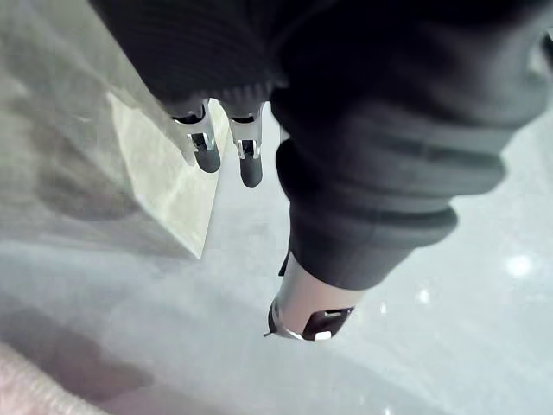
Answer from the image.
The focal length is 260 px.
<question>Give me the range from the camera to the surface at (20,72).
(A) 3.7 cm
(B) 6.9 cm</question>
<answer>(B)</answer>
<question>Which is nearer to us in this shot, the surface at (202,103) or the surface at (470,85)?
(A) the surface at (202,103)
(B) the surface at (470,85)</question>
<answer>(B)</answer>
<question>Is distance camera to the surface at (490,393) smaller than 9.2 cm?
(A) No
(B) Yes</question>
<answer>(A)</answer>
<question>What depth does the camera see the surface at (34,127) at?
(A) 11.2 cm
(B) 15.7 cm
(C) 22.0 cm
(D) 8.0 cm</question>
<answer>(D)</answer>
